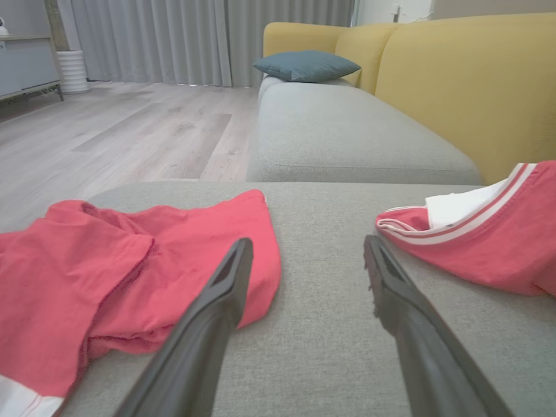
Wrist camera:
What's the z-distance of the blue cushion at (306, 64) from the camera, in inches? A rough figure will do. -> 62 inches.
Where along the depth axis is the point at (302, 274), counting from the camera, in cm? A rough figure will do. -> 26 centimeters.
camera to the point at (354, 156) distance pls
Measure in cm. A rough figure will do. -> 62 centimeters.
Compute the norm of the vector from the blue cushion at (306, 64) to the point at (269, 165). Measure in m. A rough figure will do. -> 1.20 meters.
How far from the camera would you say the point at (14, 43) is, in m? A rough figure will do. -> 2.05 meters.
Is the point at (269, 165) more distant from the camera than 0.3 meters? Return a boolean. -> True
